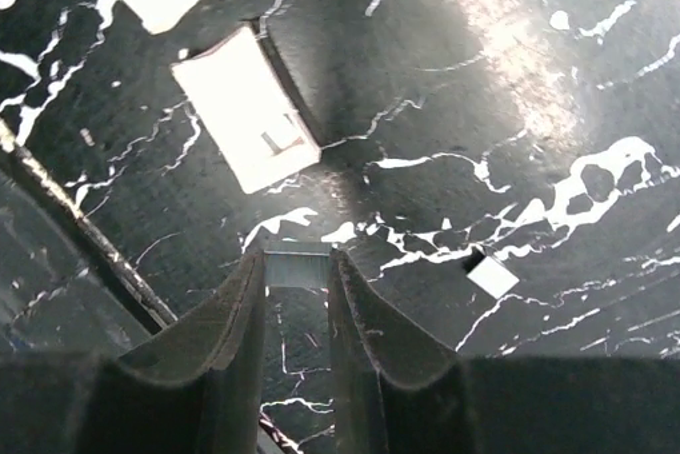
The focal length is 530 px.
How much jaw opening does the small white staple box near <232, 87> require? [metres]
0.030 metres, roughly.
What would the small white staple box near <232, 87> measure tip to tip? [metres]
0.051 metres, roughly.
